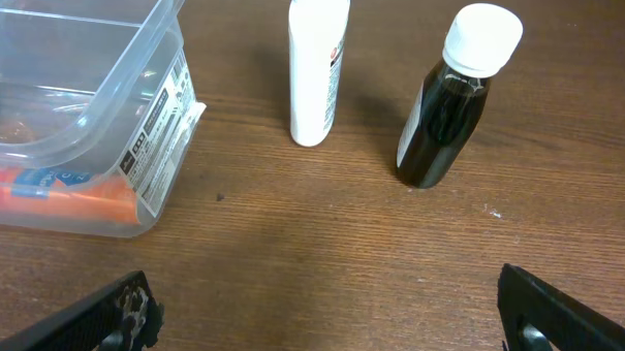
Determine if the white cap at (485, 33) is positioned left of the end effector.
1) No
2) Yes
1)
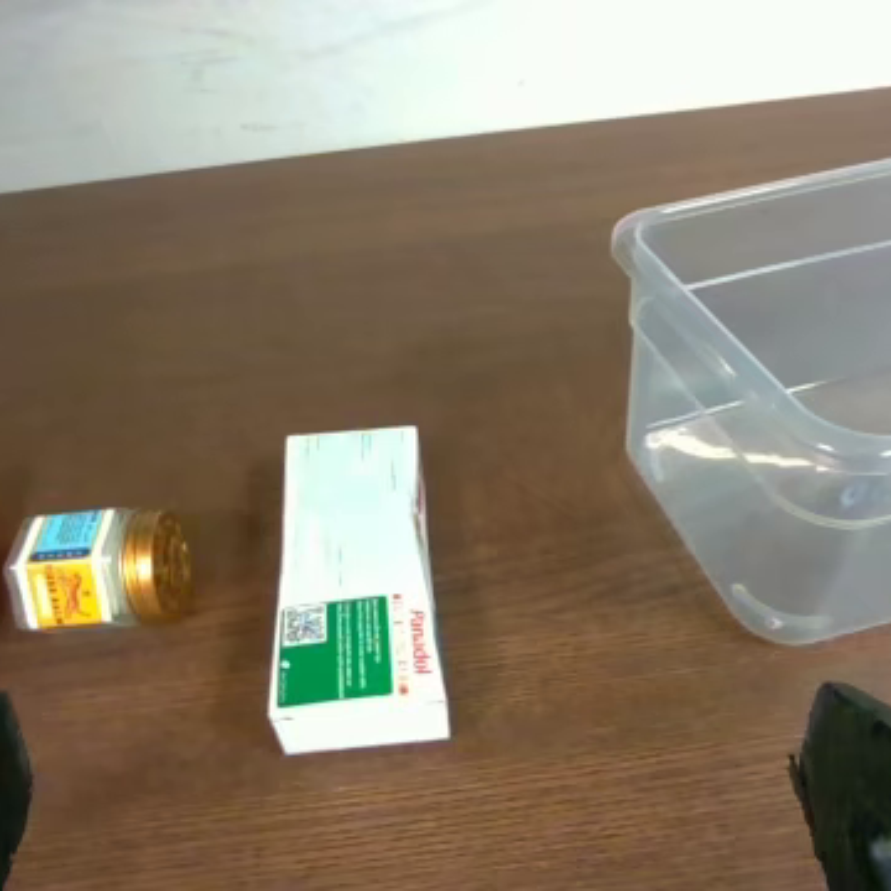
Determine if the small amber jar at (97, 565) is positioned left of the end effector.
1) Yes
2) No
1)
